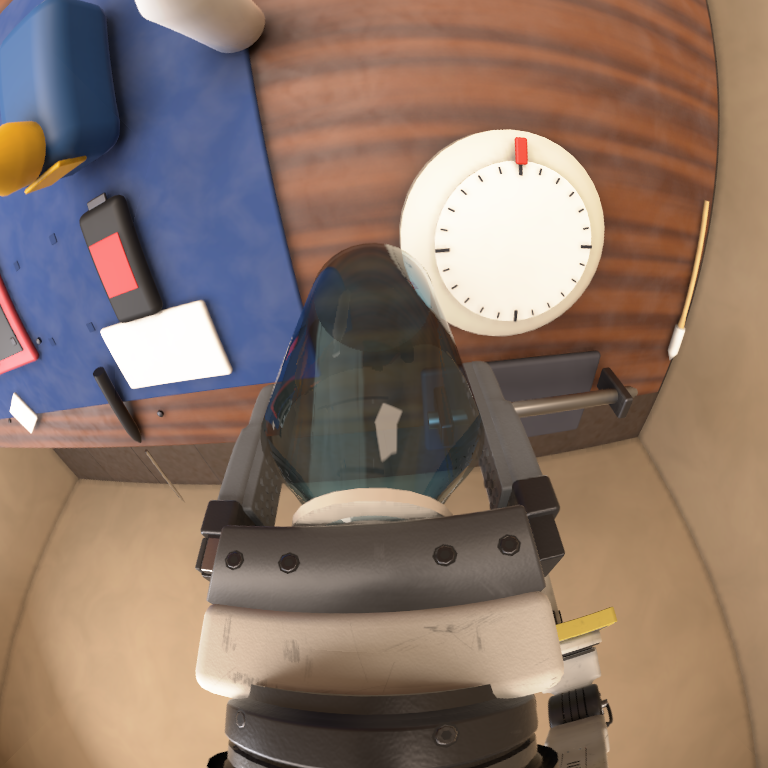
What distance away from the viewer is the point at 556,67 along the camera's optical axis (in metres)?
0.17

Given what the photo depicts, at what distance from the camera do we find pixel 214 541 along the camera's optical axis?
75mm

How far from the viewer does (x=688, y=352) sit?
46.08 inches

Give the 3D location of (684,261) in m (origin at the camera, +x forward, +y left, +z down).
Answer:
(0.274, -0.354, -0.144)

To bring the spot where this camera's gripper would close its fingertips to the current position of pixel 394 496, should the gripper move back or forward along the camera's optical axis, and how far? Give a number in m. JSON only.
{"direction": "back", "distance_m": 0.065}

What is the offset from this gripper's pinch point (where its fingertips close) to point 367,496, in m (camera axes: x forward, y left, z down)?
(-0.066, 0.000, 0.020)

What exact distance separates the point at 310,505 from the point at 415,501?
22mm

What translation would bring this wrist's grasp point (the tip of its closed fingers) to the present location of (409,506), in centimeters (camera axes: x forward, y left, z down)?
(-6.5, -0.9, 2.3)

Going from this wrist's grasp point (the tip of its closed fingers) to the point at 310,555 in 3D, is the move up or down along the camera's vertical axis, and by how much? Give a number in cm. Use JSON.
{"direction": "down", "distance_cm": 3.3}

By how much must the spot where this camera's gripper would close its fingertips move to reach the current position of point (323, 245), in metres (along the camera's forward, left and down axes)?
(0.150, 0.049, -0.123)

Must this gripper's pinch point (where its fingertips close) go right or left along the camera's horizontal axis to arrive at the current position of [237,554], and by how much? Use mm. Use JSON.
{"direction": "left", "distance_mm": 28}

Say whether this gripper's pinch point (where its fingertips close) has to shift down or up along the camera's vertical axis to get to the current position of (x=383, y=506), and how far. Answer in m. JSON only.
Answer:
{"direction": "down", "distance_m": 0.022}

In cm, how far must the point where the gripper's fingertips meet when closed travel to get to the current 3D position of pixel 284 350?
23.3

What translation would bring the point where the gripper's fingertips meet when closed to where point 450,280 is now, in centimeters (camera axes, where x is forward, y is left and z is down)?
(14.3, -5.9, -8.8)

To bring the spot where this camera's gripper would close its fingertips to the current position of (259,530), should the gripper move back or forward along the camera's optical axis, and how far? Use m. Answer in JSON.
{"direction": "back", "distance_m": 0.062}

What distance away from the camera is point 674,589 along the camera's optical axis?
3.091 feet

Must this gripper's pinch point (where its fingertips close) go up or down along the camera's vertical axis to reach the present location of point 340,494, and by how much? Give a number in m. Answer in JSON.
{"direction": "down", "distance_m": 0.020}

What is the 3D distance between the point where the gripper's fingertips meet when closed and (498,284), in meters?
0.20
